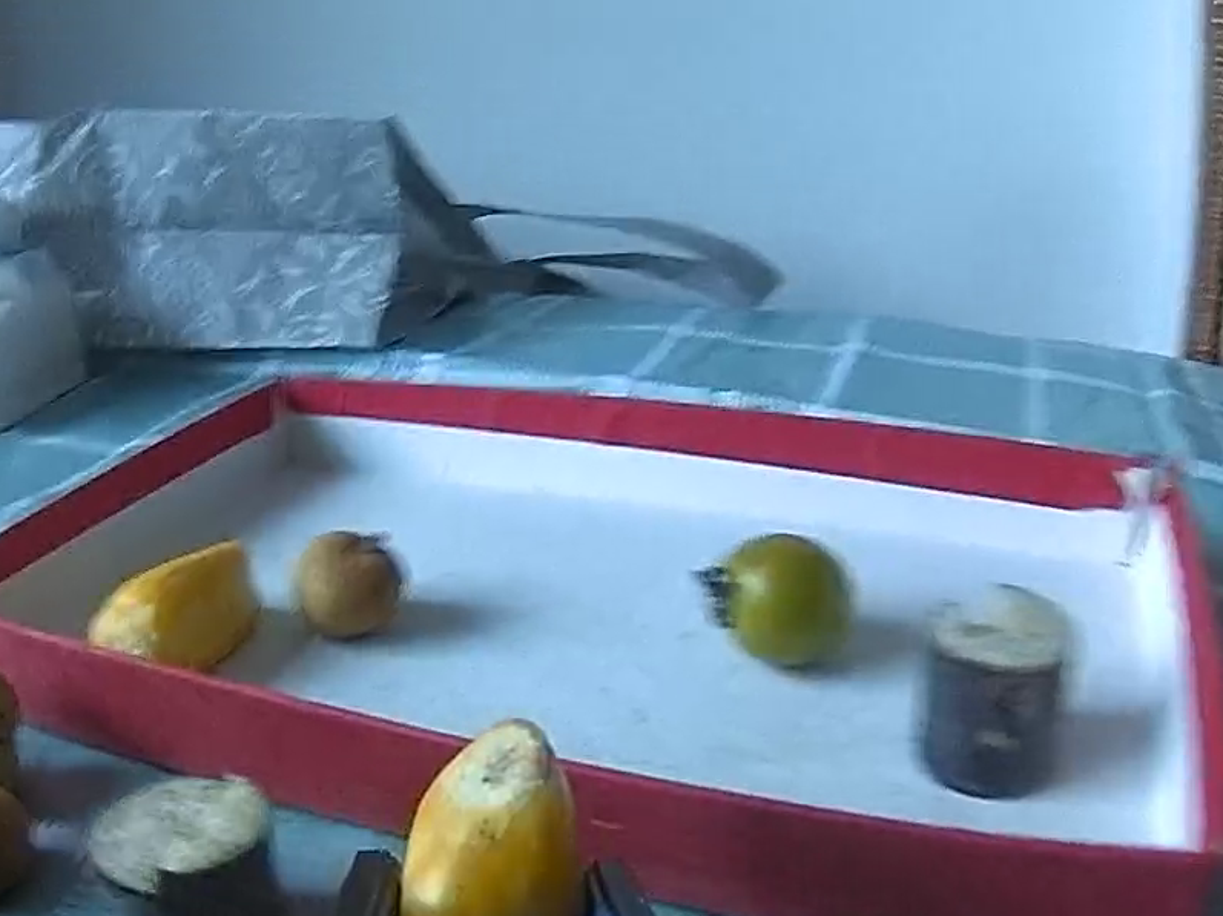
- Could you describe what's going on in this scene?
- A shallow red-rimmed tray with a white inside sits on a blue-green checked cloth, holding a few pieces of produce or lookalikes. More pieces are in front of it, including a yellow one by the dark gripper tips. A crinkled silvery bag with handles lies behind the tray against a pale wall.
- Check whether the width of the green tomato at (784,599) is under 2.2 cm. True or false?
- False.
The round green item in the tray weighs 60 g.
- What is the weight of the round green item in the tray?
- 60 g
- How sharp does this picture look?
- Somewhat blurry
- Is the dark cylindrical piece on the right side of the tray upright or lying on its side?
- Upright
- Tell me how wide the brown longan at (350,583) is. Use centimeters. Round it.
- About 3 cm.
